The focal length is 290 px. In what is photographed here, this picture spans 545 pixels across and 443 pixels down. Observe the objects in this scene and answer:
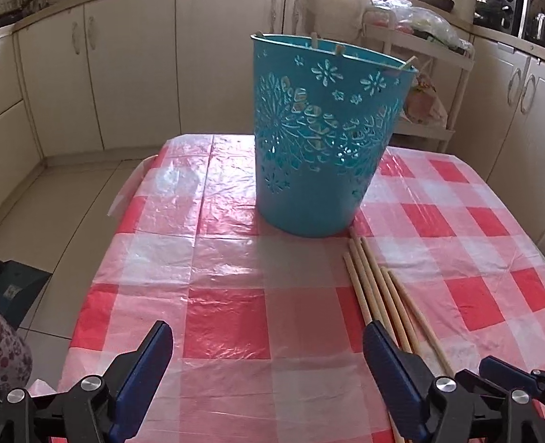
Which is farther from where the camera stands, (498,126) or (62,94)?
(62,94)

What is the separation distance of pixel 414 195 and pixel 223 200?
9.00 inches

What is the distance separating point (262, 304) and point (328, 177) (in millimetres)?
104

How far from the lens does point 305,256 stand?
0.783ft

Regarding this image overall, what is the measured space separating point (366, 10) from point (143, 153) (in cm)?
101.4

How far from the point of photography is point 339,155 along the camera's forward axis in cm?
19.7

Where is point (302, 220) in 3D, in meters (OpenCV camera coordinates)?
(0.025, -0.001, 0.245)

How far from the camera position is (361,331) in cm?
18.8

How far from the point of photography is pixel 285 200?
0.239 meters

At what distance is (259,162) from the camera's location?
240mm

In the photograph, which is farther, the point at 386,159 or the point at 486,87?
the point at 486,87

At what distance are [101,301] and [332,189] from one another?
7.61 inches

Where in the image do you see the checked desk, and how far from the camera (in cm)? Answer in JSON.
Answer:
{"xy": [231, 319], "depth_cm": 18.6}

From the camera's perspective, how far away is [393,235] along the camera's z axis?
269mm

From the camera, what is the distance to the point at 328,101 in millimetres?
169

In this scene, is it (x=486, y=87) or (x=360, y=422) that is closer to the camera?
(x=360, y=422)

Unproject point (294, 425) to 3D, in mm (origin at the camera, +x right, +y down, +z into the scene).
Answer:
(13, 114, 134)

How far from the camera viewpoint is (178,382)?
0.146 metres
